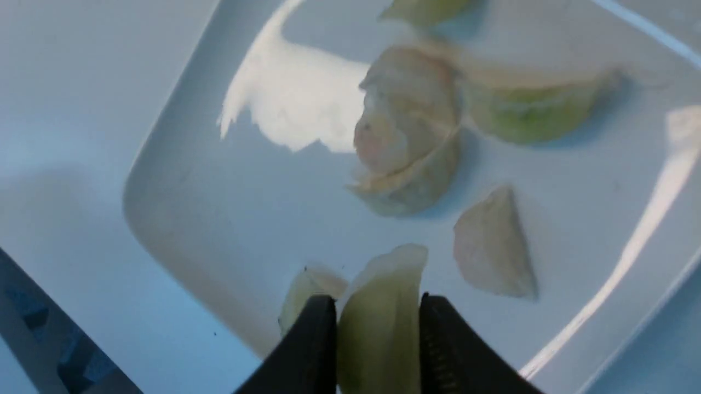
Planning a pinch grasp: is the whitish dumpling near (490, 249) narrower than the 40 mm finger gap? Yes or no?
Yes
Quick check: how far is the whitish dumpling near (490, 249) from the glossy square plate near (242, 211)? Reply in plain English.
Taking depth into account, the whitish dumpling near (490, 249) and the glossy square plate near (242, 211) are 132 mm apart.
